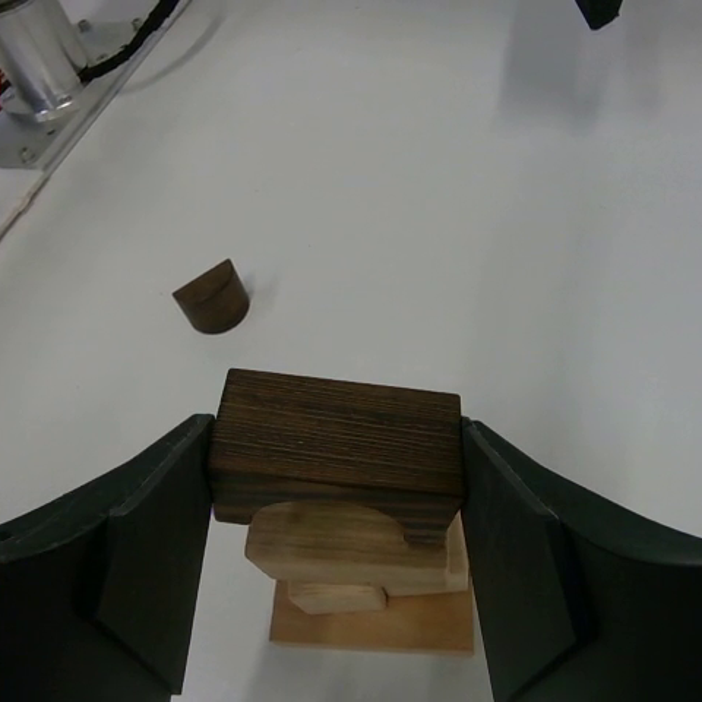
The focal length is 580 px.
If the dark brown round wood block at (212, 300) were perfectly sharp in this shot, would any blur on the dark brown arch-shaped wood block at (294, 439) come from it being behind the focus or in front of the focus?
in front of the focus

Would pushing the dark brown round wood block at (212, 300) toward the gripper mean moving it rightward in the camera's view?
yes

